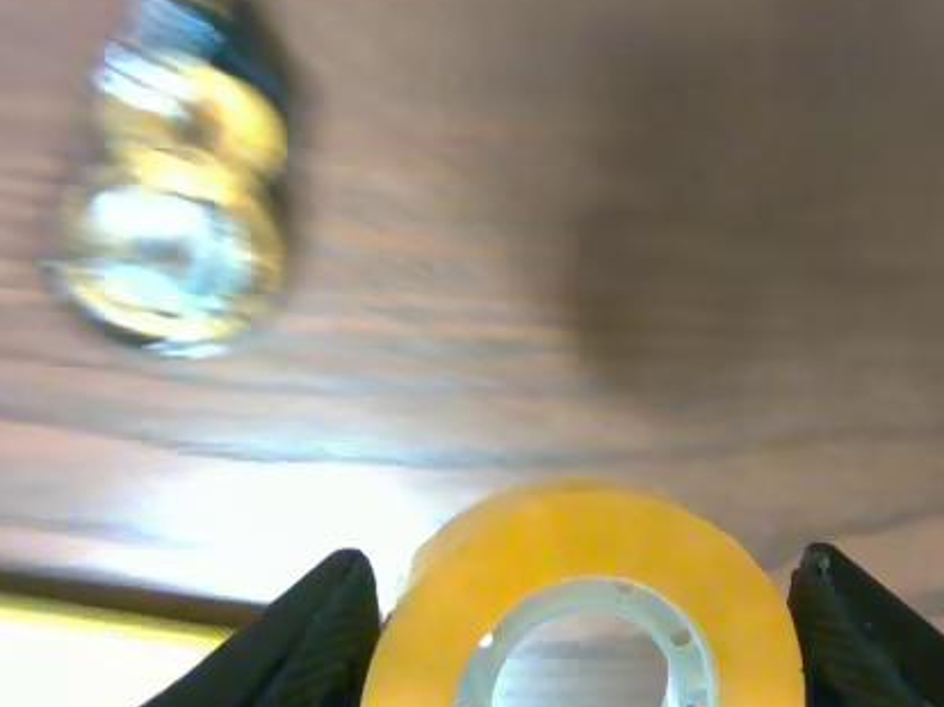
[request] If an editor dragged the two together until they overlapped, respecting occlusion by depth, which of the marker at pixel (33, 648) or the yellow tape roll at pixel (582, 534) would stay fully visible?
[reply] the yellow tape roll
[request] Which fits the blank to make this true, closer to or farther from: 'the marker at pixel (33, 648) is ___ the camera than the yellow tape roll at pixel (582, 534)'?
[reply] farther from
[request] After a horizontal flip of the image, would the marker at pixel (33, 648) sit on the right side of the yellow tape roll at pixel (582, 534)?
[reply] yes
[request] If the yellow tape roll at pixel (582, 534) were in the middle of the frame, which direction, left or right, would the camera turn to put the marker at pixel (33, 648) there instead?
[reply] left
